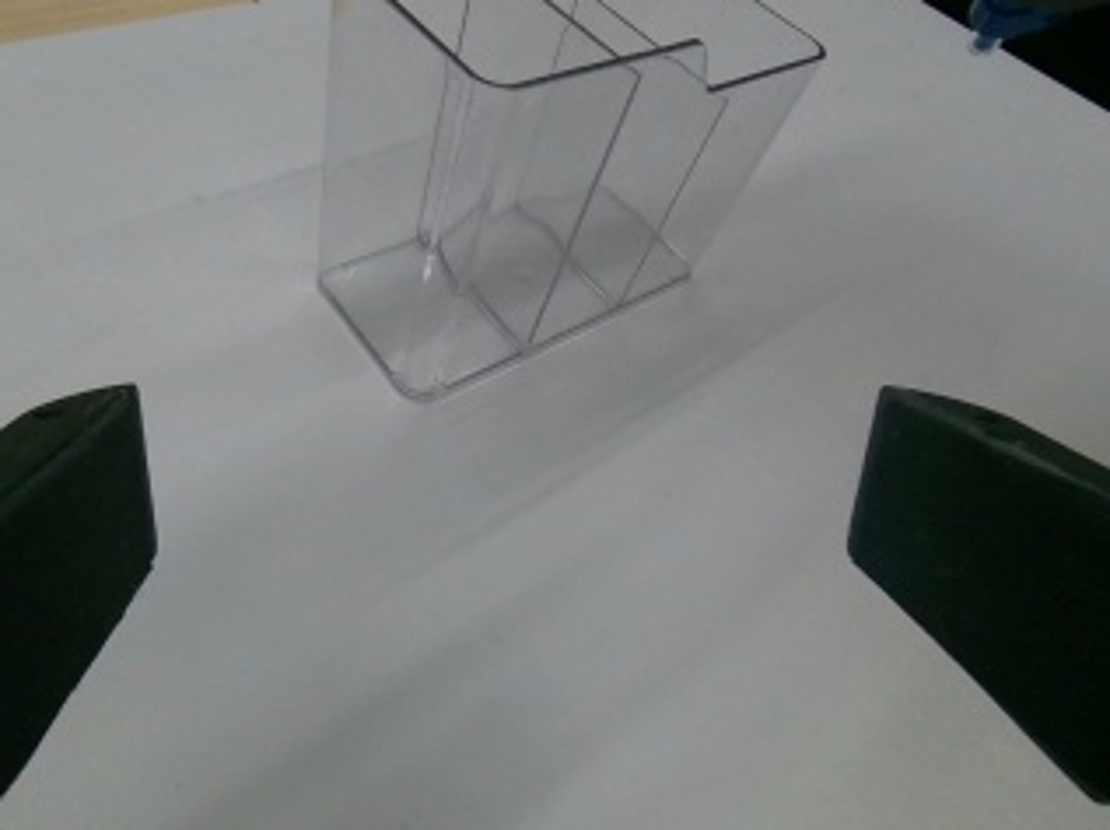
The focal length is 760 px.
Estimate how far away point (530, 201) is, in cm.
17.5
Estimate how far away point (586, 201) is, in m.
0.19
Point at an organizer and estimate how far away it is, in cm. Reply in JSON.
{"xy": [551, 120], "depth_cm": 15.7}
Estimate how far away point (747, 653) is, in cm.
19.5
